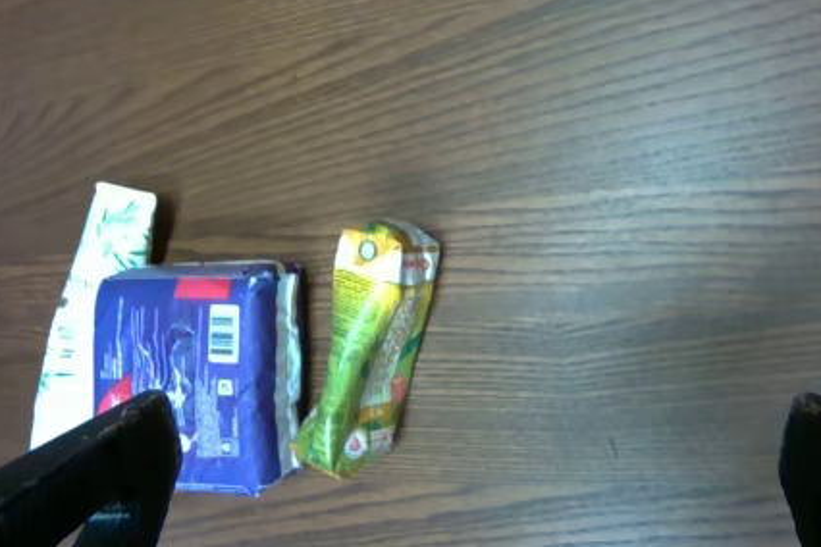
[request] How far do I need to slide sideways to line up with the green packet near 386,266?
[reply] The side-to-side move that centers the gripper on the green packet near 386,266 is 1.9 in to the left.
[request] Determine the axial distance between the fingertips and the purple packet near 197,322.
[reply] The approach depth from the fingertips to the purple packet near 197,322 is about 9.1 in.
[request] Left or right of the gripper: the purple packet near 197,322?
[reply] With respect to the fingers, the purple packet near 197,322 is located on the left.
[request] Suppose you drive the end effector forward by 20 in. Would you still come up short of the green packet near 386,266?
[reply] No.
